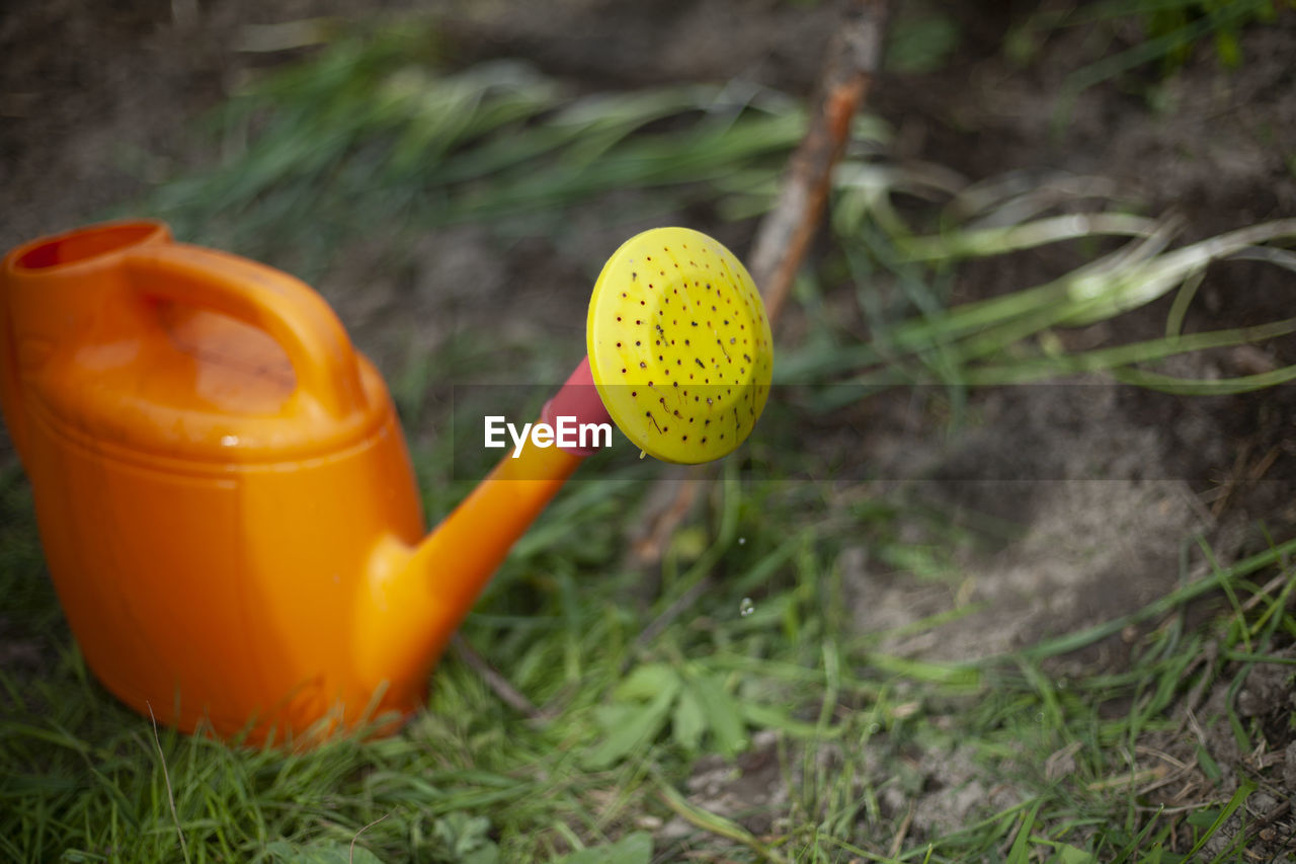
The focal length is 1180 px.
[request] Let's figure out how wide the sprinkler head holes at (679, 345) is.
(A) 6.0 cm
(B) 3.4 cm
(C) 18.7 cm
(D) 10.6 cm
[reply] (D)
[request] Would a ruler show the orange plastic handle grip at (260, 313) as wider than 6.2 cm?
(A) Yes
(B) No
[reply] (B)
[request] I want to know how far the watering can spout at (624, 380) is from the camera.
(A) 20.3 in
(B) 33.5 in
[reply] (A)
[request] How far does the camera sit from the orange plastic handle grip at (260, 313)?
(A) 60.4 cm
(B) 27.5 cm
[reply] (A)
